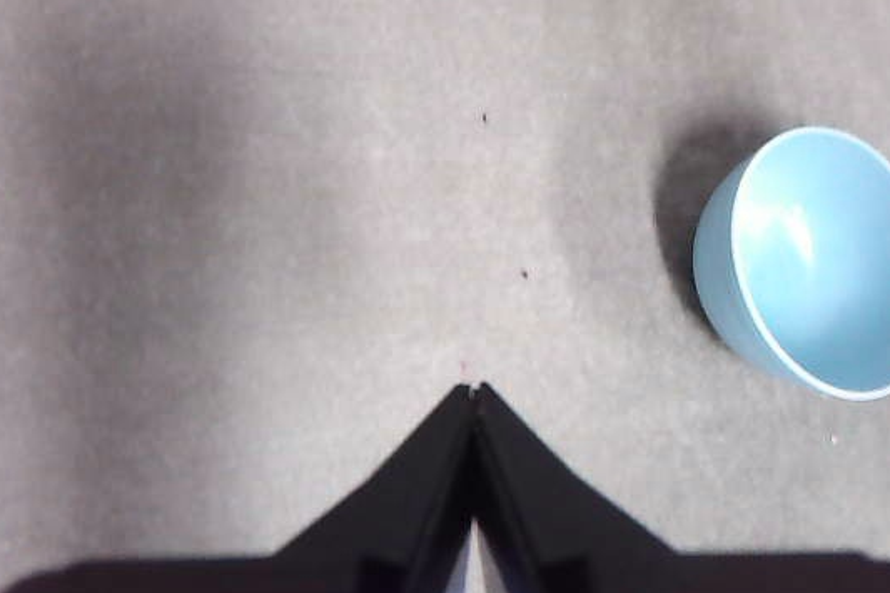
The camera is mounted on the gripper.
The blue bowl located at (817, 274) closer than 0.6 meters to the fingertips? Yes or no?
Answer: yes
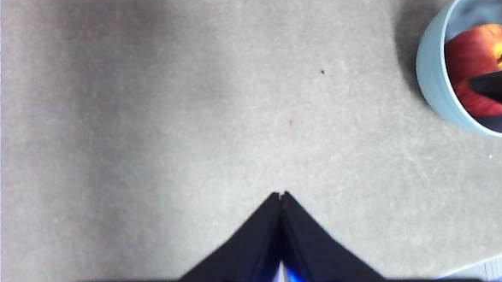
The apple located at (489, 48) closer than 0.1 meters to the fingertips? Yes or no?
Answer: no
